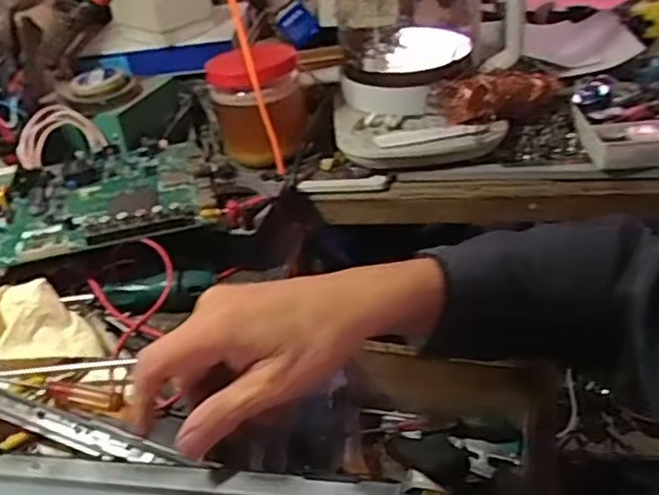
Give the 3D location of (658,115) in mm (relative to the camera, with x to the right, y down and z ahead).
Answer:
(309, -124, 644)

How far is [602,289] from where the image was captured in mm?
436

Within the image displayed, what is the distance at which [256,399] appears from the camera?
37.7cm

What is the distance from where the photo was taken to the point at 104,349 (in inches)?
20.30

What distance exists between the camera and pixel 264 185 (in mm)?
643

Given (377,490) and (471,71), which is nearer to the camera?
(377,490)

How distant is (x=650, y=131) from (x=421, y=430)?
1.109 feet

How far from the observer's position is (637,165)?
24.02 inches

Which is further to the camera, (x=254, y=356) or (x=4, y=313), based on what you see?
(x=4, y=313)

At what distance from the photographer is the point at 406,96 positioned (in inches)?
27.29

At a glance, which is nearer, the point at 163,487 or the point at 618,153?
the point at 163,487

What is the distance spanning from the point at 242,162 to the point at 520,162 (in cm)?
28.4

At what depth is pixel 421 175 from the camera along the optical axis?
66.1 cm

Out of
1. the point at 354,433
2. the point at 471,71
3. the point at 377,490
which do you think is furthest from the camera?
the point at 471,71

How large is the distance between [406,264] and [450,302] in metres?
0.040

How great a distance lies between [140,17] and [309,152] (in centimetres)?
34.2

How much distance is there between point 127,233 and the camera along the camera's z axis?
554mm

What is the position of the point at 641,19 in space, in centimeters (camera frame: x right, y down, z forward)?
(34.2, -25.0, 75.2)

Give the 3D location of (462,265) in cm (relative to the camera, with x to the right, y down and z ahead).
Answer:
(8.5, 1.2, 43.9)

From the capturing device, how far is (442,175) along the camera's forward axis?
2.153 ft

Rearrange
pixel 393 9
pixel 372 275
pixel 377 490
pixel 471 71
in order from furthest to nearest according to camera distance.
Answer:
pixel 393 9, pixel 471 71, pixel 372 275, pixel 377 490

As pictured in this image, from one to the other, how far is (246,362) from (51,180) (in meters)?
0.353

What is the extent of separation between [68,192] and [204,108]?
0.736 ft
